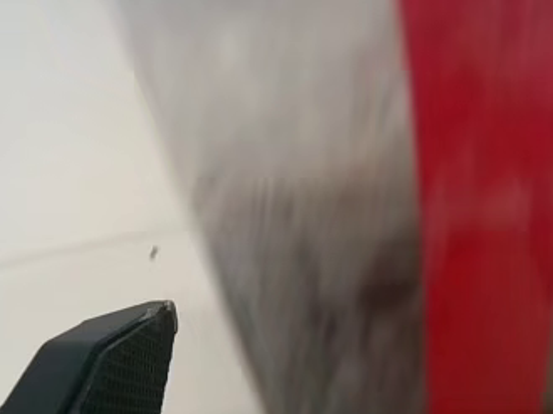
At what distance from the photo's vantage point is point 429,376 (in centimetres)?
7.0

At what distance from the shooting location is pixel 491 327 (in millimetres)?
69

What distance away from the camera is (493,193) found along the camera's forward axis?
6.8 cm

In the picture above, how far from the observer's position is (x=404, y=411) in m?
0.072

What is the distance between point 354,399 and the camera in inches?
2.98

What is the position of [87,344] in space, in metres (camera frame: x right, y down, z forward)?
(-0.022, 0.016, 0.078)

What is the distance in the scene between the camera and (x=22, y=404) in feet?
0.226

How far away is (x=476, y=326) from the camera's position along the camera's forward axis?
0.225ft

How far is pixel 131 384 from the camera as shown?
82 mm

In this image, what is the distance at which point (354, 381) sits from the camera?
0.245ft

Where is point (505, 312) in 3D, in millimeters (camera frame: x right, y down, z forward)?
(25, 12, 69)
